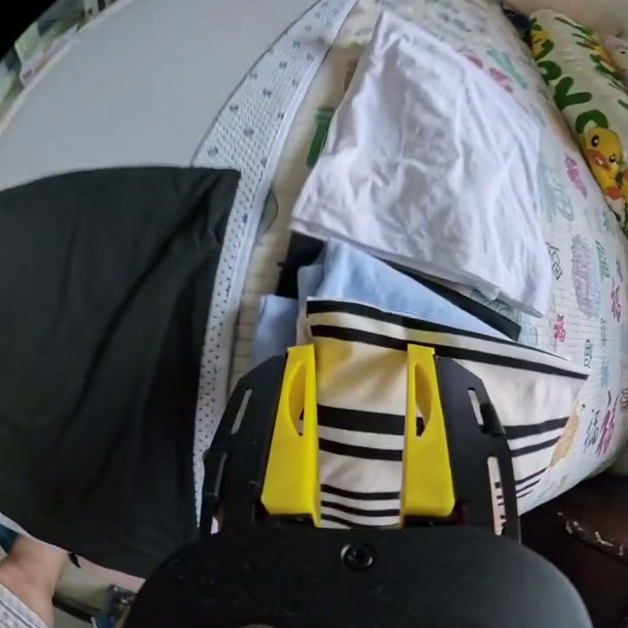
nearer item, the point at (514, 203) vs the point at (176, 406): The point at (176, 406).
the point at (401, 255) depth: 26.0 cm.
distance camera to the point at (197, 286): 23.9 cm.
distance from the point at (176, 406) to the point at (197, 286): 11.2 cm.
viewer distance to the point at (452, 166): 25.2 cm.
